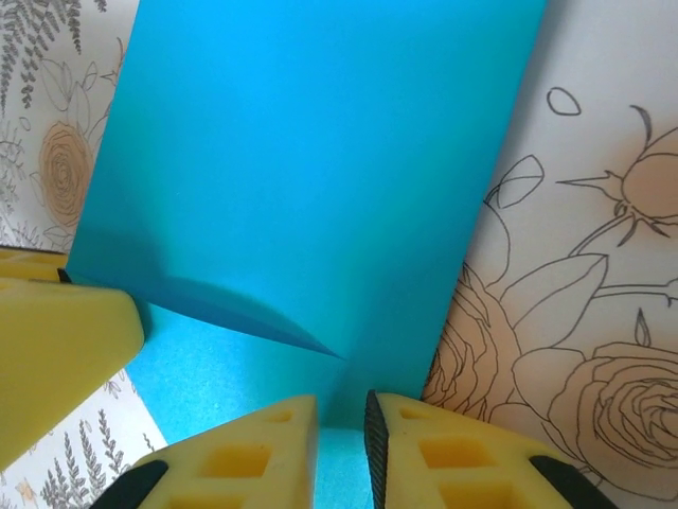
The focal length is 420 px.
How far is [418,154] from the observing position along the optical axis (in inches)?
3.05

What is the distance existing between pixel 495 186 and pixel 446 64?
2.3 centimetres

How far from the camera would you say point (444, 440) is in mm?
70

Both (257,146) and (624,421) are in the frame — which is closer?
(624,421)

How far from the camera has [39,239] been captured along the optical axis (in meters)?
0.17

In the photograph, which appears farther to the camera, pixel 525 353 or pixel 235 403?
pixel 235 403

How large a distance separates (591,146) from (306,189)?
0.05 meters

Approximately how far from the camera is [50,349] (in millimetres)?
78

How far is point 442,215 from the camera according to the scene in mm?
78

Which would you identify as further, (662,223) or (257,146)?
(257,146)

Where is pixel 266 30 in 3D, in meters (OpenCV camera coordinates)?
(-0.016, -0.048, 0.089)

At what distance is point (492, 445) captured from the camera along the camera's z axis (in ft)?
0.22

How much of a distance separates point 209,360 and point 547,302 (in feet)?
0.26

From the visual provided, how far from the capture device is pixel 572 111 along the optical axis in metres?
0.07

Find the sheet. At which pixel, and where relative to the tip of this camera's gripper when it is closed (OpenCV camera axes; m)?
(307, 159), offset (-0.008, -0.056, -0.005)

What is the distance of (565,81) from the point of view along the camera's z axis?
6.7 cm

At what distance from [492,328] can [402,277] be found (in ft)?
0.06

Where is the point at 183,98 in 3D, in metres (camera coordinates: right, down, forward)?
(-0.038, -0.038, 0.099)
